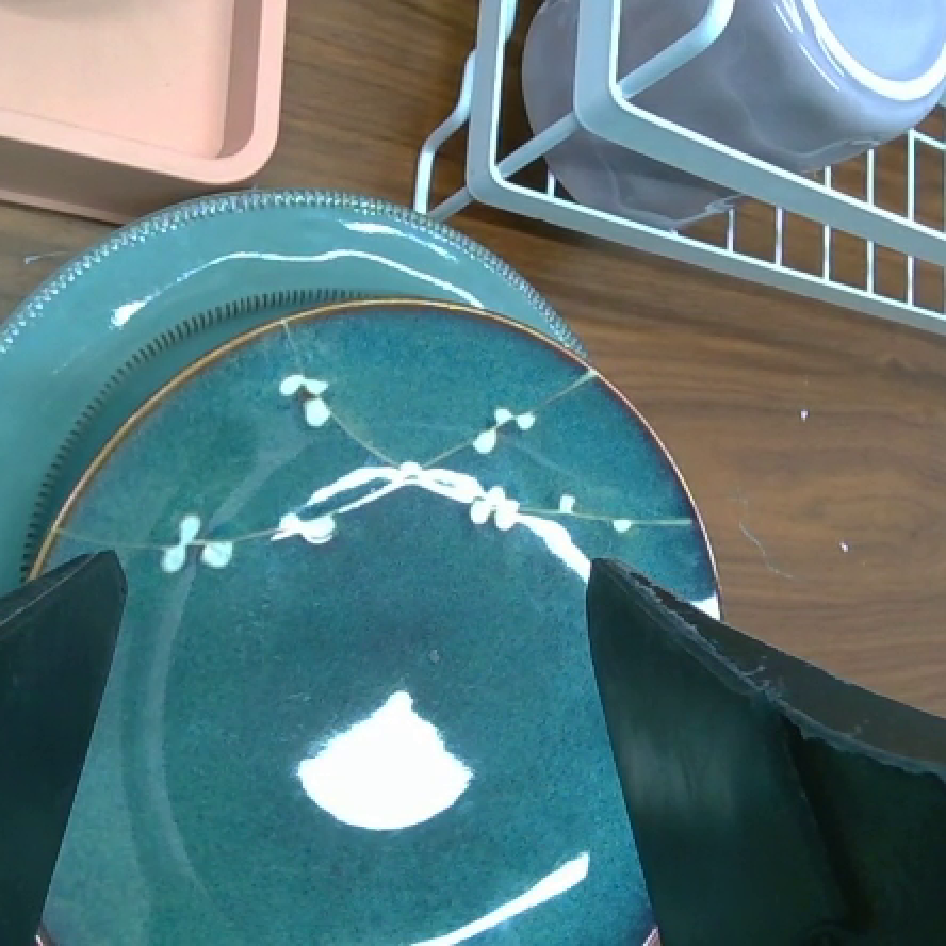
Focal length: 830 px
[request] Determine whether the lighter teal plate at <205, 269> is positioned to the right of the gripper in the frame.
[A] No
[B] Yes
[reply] A
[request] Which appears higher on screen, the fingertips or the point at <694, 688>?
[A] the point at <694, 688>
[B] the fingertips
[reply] B
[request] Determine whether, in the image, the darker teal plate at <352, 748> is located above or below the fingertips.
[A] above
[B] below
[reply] B
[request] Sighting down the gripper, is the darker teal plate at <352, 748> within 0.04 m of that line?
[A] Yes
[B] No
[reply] B
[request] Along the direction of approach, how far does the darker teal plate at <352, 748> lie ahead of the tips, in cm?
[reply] 0.8 cm
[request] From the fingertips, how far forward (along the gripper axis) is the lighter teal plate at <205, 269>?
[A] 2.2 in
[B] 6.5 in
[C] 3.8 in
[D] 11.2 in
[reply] C
